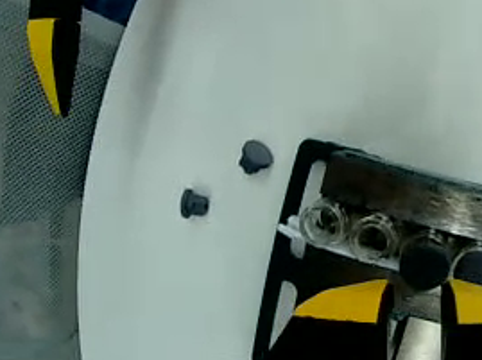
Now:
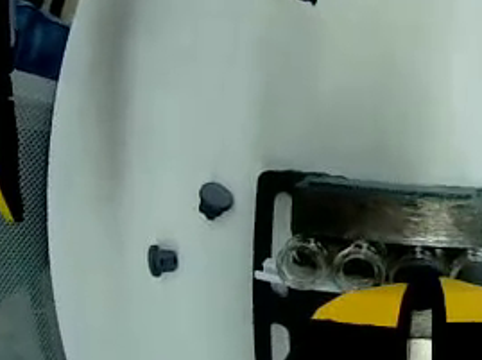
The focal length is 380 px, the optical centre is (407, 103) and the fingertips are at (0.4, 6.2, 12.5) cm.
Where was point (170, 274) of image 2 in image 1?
[199, 217]
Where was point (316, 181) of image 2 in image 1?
[350, 154]
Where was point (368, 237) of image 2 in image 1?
[388, 211]
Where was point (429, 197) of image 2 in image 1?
[451, 186]
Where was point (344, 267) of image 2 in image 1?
[361, 234]
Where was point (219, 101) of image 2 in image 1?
[273, 69]
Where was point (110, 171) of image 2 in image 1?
[159, 116]
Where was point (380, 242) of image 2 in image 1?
[399, 218]
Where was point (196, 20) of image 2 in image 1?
out of view
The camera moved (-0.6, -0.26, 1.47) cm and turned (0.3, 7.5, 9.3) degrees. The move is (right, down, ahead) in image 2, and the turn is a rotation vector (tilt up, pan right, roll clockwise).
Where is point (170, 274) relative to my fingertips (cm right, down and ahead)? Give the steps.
Match in image 1: (199, 217)
Lens distortion: too large to triangulate
Depth by eye ≈ 17.4 cm
Right of the camera ≈ -13.8 cm
Down from the camera ≈ 10.0 cm
From the fingertips = (right, down, depth) − fingertips = (-13.8, 10.0, 17.4) − (0.4, 6.2, 12.5) = (-14.2, 3.8, 4.9) cm
Would the fingertips close on that exact spot? no
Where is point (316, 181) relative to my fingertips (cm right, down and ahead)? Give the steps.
Match in image 1: (350, 154)
Lens distortion: too large to triangulate
Depth by eye ≈ 15.3 cm
Right of the camera ≈ -3.8 cm
Down from the camera ≈ 3.3 cm
From the fingertips = (right, down, depth) − fingertips = (-3.8, 3.3, 15.3) − (0.4, 6.2, 12.5) = (-4.2, -2.9, 2.8) cm
Would the fingertips close on that exact spot? no
